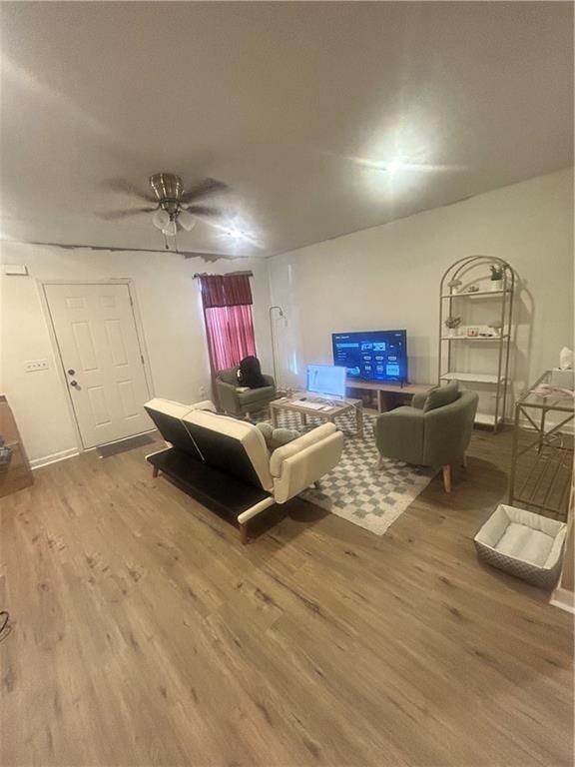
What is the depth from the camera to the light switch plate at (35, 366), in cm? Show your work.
Edges: (24, 367), (48, 365)
Real size across the view: about 28.2 cm
Size in pixels = sqrt((48 - 24)^2 + (367 - 365)^2) = 24 px
Focal length: about 310 px
Depth = focal length * real size / size in pixels = 310 * 28.2 / 24 = 364.2 cm
